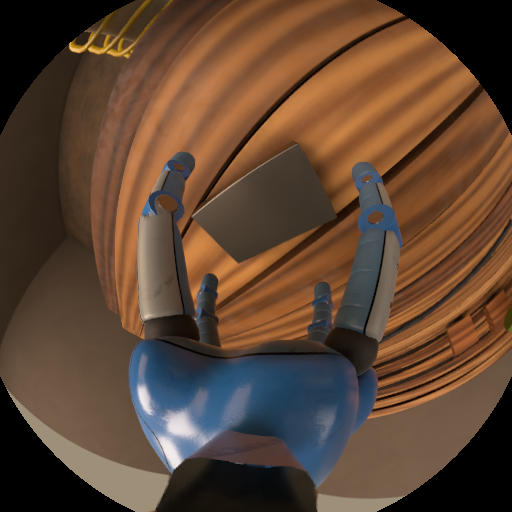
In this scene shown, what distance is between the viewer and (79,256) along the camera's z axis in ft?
4.617

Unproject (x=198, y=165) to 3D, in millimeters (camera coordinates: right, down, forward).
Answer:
(-67, -105, 171)

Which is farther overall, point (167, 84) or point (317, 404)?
point (167, 84)

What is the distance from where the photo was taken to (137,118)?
169mm

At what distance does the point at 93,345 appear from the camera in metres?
1.084

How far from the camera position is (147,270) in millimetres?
47

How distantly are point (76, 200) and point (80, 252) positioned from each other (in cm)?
80.2

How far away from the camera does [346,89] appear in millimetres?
96

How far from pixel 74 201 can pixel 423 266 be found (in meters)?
2.602

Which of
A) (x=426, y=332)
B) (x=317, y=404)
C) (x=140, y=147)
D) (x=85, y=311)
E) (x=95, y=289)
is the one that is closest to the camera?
(x=317, y=404)

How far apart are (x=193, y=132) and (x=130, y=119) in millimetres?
181

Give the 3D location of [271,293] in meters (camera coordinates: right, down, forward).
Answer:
(0.030, 0.071, 0.319)

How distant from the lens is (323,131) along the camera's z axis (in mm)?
135

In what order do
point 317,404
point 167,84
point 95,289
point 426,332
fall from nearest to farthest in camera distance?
1. point 317,404
2. point 167,84
3. point 426,332
4. point 95,289

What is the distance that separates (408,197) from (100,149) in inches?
21.61

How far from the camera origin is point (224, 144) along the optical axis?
0.502 feet

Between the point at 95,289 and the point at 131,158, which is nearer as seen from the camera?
the point at 131,158

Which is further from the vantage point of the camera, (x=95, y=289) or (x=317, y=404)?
(x=95, y=289)

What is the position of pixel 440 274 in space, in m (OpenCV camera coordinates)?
(0.450, 0.045, 0.238)

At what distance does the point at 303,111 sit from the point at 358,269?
0.551ft

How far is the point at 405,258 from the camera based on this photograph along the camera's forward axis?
0.758ft

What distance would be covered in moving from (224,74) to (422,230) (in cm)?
35.4

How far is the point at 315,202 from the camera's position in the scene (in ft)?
0.522
